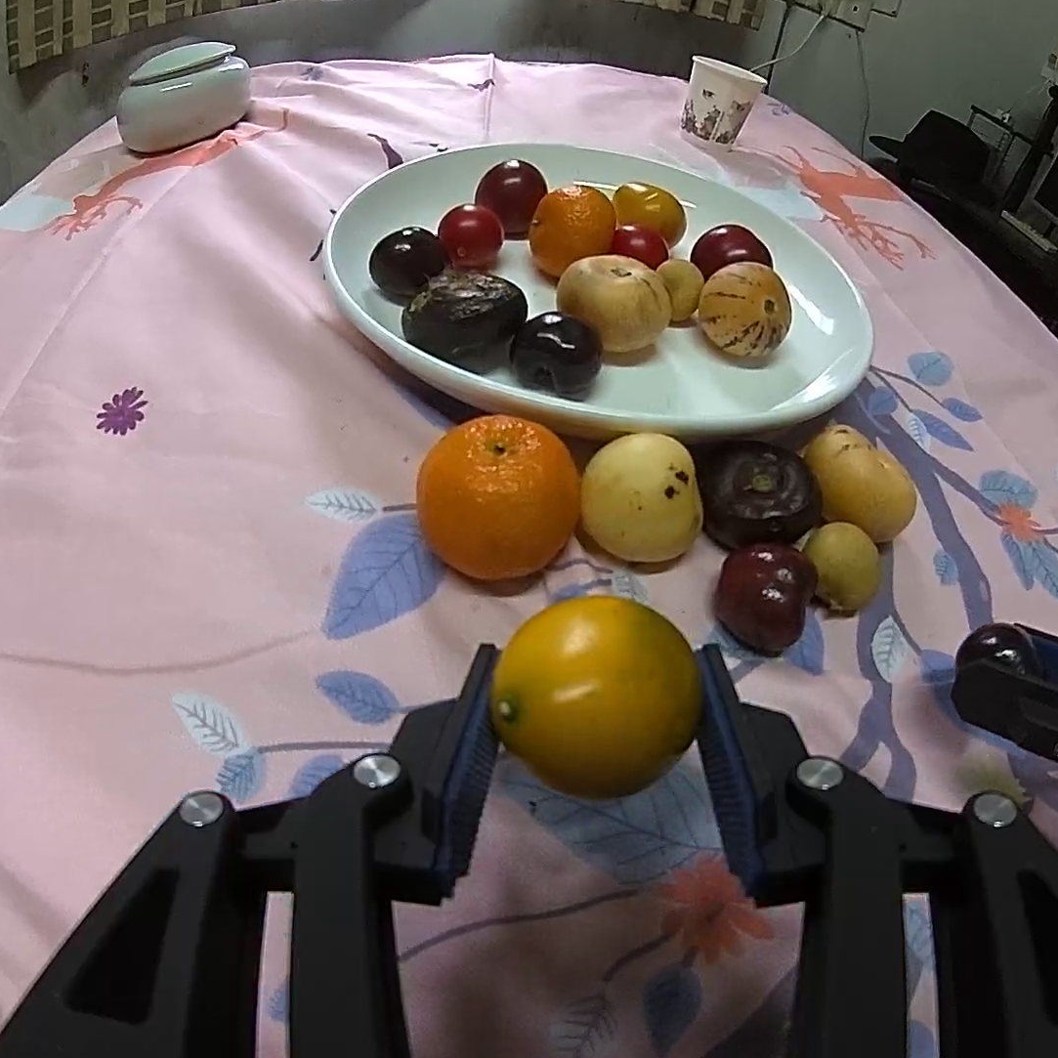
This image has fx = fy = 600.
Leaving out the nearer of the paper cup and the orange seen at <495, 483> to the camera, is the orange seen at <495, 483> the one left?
no
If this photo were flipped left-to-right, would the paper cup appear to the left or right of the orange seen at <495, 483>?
left
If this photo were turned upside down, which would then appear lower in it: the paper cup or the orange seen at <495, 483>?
the paper cup
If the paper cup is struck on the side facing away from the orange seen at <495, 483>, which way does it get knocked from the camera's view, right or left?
left
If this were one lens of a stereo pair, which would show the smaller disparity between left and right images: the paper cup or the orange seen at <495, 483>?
the paper cup
